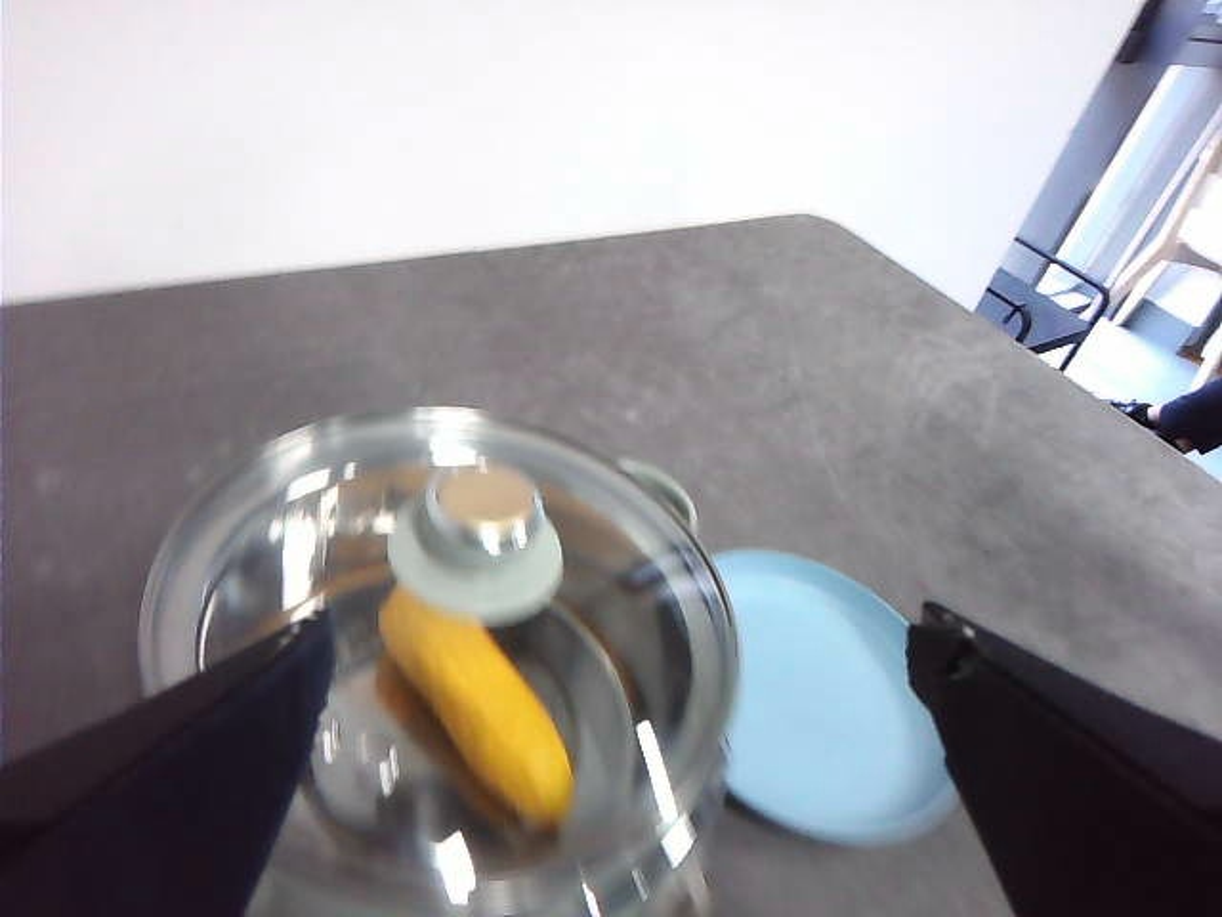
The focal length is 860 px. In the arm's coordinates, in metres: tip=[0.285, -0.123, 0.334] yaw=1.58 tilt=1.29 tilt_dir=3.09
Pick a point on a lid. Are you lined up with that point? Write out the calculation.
Lid: pixel (442, 633)
Spot straight below the gripper: below the picture
Gap right in the picture ≈ -0.042 m
Gap up in the picture ≈ 0.189 m
Picture right, in the arm's axes = (cos(yaw), sin(yaw)) = (cos(1.58), sin(1.58)) = (-0.009, 1.000)
Picture up, in the arm's axes = (-sin(yaw), cos(yaw)) = (-1.000, -0.009)
Move = gap right × picture right + gap up × picture up = -0.042 × (-0.009, 1.000) + 0.189 × (-1.000, -0.009) = (-0.189, -0.044) m
New position = tip + move = (0.285, -0.123) + (-0.189, -0.044) = (0.096, -0.167) m
Distance to move = √((-0.189)² + (-0.044)²) = 0.194 m
Lined up (within 0.02 m)? 0.194 ≥ 0.02, so no
